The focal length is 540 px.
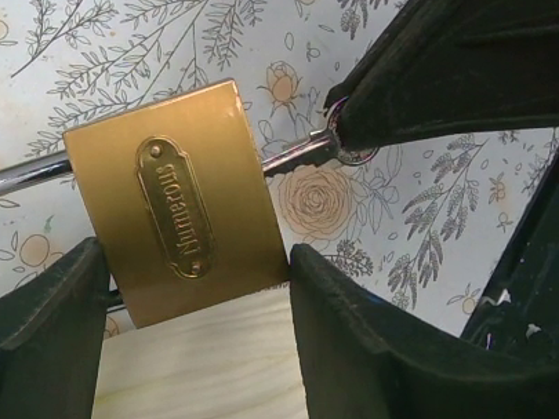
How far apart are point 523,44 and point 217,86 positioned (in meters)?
0.07

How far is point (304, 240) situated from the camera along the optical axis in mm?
257

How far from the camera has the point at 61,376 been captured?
0.10 metres

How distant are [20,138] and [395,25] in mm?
148

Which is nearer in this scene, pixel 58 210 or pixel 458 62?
pixel 458 62

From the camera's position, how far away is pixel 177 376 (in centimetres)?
19.3

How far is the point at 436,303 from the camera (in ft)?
0.94

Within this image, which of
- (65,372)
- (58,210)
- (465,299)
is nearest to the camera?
(65,372)

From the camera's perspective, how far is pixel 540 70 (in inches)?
5.42

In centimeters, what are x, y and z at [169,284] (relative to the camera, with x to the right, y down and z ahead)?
(-2.9, 2.0, 14.0)

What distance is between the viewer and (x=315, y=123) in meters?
0.26

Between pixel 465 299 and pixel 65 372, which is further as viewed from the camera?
pixel 465 299

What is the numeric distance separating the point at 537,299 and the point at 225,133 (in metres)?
0.25

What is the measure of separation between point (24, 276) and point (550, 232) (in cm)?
27.9

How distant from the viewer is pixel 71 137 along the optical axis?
0.408ft

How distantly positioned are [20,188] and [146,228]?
0.109 feet

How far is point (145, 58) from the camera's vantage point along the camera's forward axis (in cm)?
22.7

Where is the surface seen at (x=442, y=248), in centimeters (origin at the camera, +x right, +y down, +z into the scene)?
(8.2, 2.0, 29.0)

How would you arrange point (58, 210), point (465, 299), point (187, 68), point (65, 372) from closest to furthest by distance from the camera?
point (65, 372) < point (58, 210) < point (187, 68) < point (465, 299)

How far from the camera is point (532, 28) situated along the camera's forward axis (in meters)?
0.13

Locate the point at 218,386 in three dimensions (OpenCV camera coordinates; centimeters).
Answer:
(-2.2, 6.3, 19.4)

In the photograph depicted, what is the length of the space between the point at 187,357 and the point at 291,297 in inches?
2.67

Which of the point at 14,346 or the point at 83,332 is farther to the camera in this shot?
the point at 83,332
